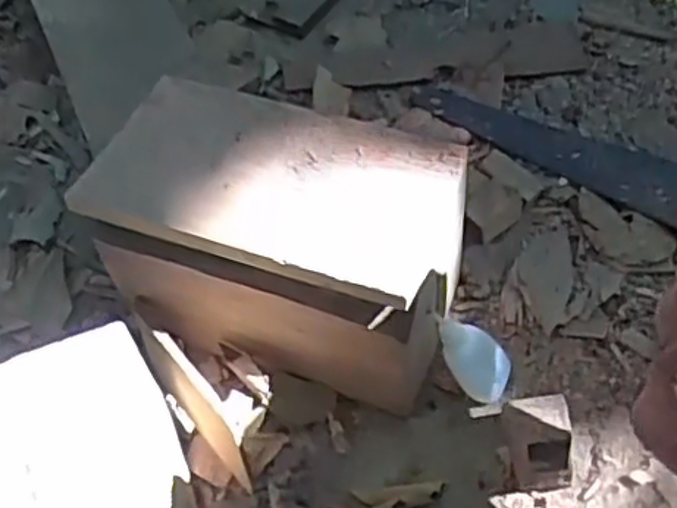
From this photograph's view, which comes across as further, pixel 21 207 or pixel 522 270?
pixel 21 207

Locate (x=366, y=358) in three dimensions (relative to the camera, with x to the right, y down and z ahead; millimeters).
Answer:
(19, 73, 581)

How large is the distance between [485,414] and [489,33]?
41.5cm

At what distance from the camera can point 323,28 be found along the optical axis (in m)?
0.880

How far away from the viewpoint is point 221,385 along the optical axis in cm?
65.3

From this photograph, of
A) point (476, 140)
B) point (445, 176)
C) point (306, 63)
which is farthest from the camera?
point (306, 63)

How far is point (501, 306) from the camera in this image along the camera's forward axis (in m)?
0.668

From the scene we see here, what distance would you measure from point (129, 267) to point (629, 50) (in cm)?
53.0

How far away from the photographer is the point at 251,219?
1.822ft

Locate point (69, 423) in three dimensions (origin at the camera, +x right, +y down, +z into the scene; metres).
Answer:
(-0.159, 0.100, 0.498)

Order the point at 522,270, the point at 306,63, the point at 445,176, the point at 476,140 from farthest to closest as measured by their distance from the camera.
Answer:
the point at 306,63, the point at 476,140, the point at 522,270, the point at 445,176

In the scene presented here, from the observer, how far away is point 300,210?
56.3cm

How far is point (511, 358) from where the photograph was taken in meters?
0.641

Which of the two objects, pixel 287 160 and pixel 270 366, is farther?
pixel 270 366

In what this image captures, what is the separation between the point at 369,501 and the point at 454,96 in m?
0.403

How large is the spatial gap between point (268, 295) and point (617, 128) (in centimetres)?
39.3

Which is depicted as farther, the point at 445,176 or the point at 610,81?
the point at 610,81

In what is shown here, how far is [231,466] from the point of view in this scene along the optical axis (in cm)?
57.1

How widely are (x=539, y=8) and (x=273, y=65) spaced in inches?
11.13

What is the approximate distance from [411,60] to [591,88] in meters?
0.176

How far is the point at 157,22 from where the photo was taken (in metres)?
0.813

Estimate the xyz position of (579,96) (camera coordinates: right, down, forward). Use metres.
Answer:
(0.230, -0.151, 0.796)

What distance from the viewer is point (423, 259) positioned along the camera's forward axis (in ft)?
1.945
